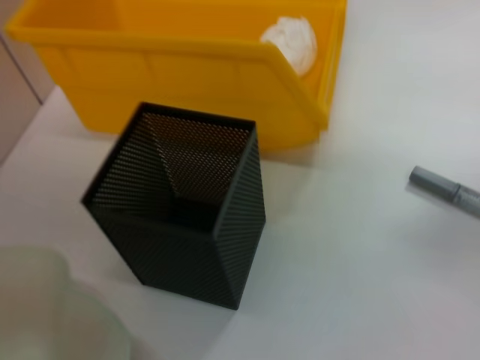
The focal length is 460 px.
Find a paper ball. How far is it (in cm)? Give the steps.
Pixel: (290, 41)
Edge pixels: (276, 23), (314, 58)
Span in the image = sqrt((314 - 276)^2 + (58 - 23)^2) = 52 px
Real span ≈ 4.3 cm
Depth = focal length * real span / span in the image = 460 * 4.3 / 52 = 38.0 cm
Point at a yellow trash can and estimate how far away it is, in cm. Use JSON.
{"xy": [187, 67], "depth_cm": 30.2}
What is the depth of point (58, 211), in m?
0.360
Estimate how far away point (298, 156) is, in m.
0.365
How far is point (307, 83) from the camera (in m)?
0.390
